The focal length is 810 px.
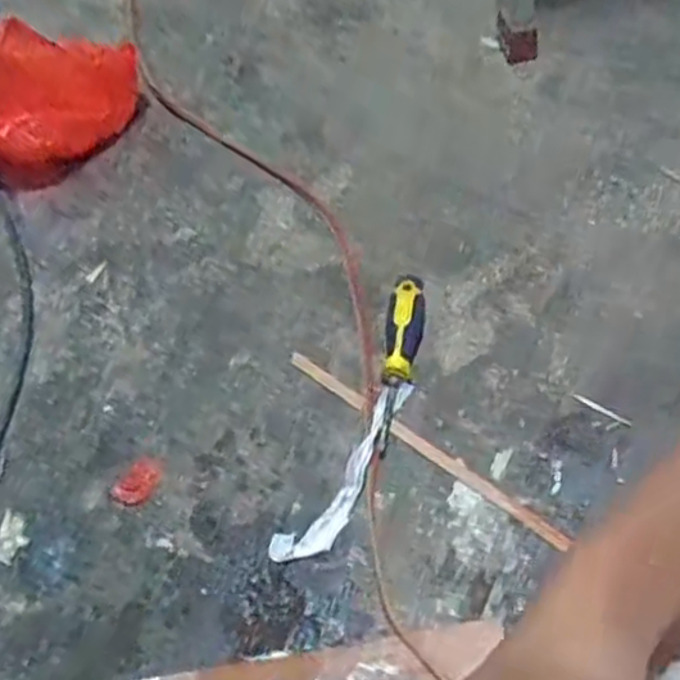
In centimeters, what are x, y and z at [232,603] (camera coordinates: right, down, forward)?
(-8.1, 20.0, 60.5)

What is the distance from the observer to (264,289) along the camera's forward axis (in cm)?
77.8

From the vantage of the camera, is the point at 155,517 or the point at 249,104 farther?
the point at 249,104

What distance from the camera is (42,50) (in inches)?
33.73

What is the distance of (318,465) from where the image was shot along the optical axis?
2.142 ft

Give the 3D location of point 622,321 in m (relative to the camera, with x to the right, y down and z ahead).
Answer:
(0.250, -0.016, 0.697)

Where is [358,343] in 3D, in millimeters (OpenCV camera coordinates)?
(17, 4, 715)

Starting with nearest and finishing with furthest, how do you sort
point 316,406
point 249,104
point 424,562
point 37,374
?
point 424,562 → point 316,406 → point 37,374 → point 249,104

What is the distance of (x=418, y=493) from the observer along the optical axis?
2.050 ft

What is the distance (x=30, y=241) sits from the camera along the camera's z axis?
0.852m

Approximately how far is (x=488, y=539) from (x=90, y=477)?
330mm

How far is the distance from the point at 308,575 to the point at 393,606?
0.070m

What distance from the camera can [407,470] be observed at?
0.637m

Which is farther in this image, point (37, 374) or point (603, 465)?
point (37, 374)

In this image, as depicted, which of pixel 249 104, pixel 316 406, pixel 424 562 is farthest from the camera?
pixel 249 104

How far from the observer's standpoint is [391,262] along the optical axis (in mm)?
762

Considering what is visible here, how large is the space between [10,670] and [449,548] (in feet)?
1.105

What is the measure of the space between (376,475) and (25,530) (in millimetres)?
285

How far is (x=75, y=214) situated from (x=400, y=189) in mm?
333

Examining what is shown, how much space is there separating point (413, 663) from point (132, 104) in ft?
2.190

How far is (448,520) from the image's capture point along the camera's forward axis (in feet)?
2.000

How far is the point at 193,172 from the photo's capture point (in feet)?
2.848

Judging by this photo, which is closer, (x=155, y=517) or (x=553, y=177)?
(x=155, y=517)
